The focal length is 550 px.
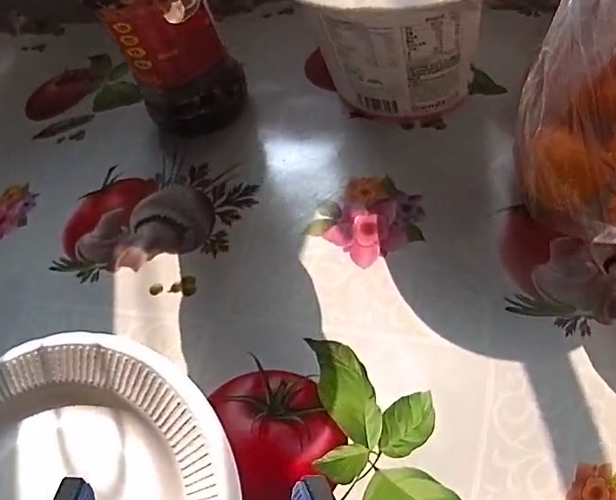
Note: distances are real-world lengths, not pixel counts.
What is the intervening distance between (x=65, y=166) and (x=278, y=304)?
0.670 feet

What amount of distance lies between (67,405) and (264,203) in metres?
0.14

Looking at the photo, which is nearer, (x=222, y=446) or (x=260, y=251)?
(x=222, y=446)

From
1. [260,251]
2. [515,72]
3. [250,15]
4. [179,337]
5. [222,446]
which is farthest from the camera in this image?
[250,15]

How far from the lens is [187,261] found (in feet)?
0.92

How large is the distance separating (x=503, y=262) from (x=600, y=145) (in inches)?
2.86

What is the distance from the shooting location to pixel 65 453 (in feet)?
0.72

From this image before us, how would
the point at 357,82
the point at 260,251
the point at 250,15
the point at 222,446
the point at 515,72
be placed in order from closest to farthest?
1. the point at 222,446
2. the point at 260,251
3. the point at 357,82
4. the point at 515,72
5. the point at 250,15

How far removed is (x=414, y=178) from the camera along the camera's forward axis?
0.938 feet

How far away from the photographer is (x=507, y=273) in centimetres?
24.3

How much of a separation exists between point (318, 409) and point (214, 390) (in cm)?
4.8

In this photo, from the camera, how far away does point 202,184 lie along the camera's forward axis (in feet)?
1.03

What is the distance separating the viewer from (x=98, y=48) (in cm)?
45.7

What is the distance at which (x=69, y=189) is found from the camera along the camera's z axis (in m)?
0.34

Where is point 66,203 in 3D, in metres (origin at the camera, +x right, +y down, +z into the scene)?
(-0.154, -0.034, 0.332)

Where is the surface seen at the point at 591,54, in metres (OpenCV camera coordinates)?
(0.121, -0.085, 0.199)

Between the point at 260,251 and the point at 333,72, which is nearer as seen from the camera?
the point at 260,251

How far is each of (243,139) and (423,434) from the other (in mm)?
203

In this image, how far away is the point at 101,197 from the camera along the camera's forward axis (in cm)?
32.8

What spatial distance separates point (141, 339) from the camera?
25.7cm

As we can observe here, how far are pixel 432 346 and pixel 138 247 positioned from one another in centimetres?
16.6

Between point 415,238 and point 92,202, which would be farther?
point 92,202

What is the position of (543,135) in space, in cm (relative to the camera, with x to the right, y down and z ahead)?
(10.5, -5.3, 22.6)
